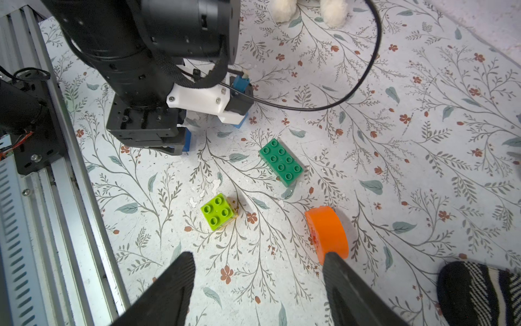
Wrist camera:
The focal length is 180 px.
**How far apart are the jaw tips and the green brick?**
About 17.7 cm

